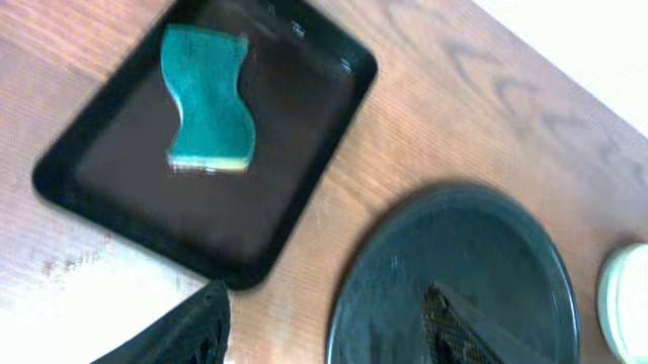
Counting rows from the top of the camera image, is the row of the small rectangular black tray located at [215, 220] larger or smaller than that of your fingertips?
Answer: smaller
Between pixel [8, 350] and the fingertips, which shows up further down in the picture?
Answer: pixel [8, 350]
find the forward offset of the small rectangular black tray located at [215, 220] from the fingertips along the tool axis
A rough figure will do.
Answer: about 18 cm
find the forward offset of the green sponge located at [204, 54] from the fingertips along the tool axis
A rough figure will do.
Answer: about 23 cm
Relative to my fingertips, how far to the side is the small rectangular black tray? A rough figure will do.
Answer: 10 cm to the left
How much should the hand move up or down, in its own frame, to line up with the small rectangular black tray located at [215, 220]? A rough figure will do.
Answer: 9 cm down
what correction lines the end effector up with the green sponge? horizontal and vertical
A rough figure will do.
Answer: 11 cm to the left, then 5 cm up
